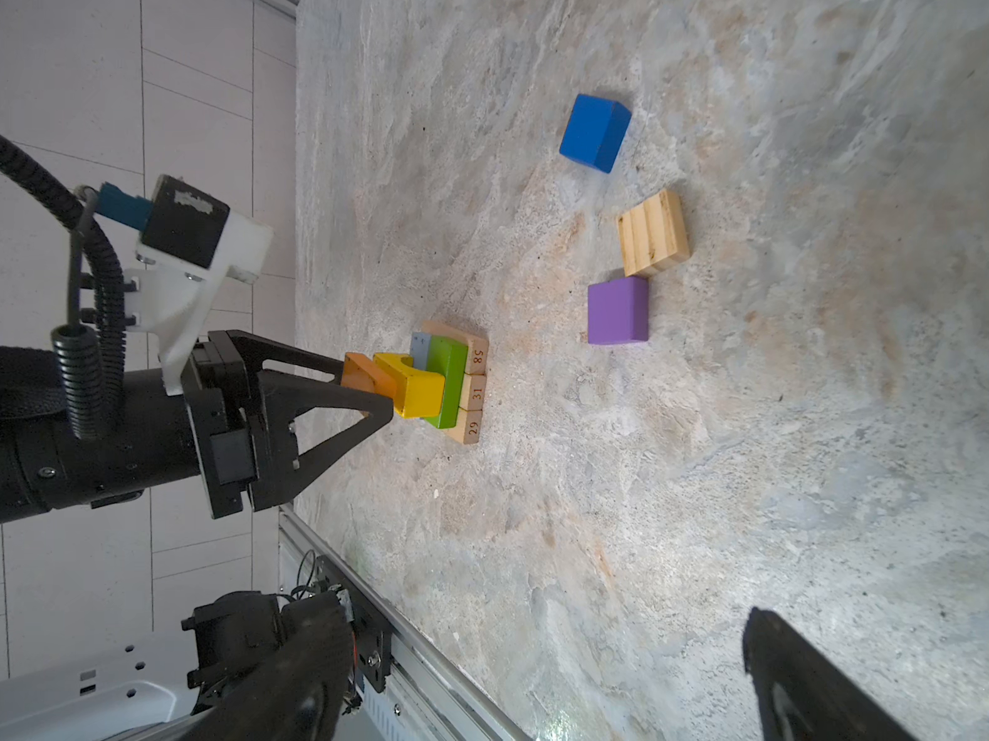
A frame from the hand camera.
[request] From the jaws, how far left or right is the yellow notched block at pixel <417, 398>?
[reply] 9 cm left
[request] Give the two-axis move, ignoring depth, that centers the gripper on the dark-blue cube at pixel <596, 126>.
[reply] 3 cm right, 11 cm up
[request] does the green bar at pixel <447, 351> fall within 9.5 cm of gripper tips
[reply] no
[request] What depth does the camera see the yellow notched block at pixel <417, 398> at?
[reply] 29 cm
[request] How far in front of the end effector tip, along its axis, is the dark-blue cube at pixel <596, 126>?
[reply] 20 cm
